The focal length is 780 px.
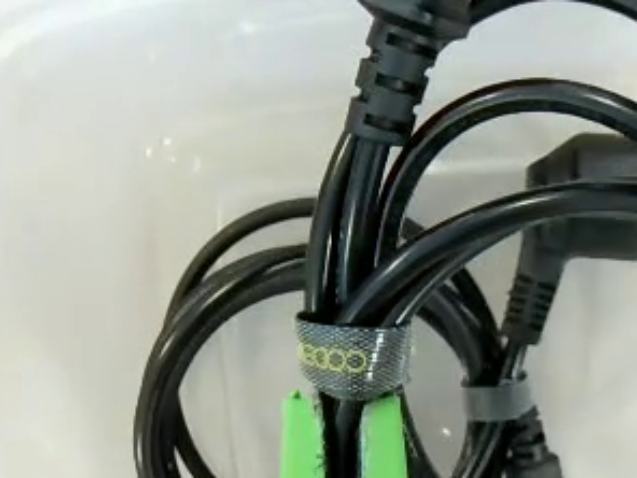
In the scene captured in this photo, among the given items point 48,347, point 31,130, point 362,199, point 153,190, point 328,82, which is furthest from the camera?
point 153,190

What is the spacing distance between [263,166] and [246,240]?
2.5 centimetres

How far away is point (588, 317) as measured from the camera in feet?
0.818

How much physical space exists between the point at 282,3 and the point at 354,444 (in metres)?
0.101

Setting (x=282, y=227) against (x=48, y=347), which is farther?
(x=282, y=227)

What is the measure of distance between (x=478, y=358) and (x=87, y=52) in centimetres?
13.8

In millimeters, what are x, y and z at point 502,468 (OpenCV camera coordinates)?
(56, 69, 225)

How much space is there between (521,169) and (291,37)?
0.091 metres

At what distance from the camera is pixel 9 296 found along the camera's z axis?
0.645ft

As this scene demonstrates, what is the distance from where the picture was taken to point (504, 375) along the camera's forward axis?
0.222 m

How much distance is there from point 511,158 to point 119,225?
129 millimetres

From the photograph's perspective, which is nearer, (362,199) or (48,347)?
(362,199)

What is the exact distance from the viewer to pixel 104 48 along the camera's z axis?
7.20 inches

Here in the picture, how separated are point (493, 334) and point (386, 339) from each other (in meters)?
0.094

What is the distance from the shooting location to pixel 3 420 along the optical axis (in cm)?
19.0

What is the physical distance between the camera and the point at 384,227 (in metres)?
0.145

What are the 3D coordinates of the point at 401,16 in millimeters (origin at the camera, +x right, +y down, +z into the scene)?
(13, -36, 122)

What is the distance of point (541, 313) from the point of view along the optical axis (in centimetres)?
22.2

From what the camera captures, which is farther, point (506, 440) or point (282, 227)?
point (282, 227)

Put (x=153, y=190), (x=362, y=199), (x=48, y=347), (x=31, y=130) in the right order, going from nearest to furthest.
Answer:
1. (x=362, y=199)
2. (x=31, y=130)
3. (x=48, y=347)
4. (x=153, y=190)

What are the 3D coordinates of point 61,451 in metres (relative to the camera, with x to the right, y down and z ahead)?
(-0.075, 0.061, 0.213)

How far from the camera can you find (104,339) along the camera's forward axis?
241 mm

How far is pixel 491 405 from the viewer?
0.220 m
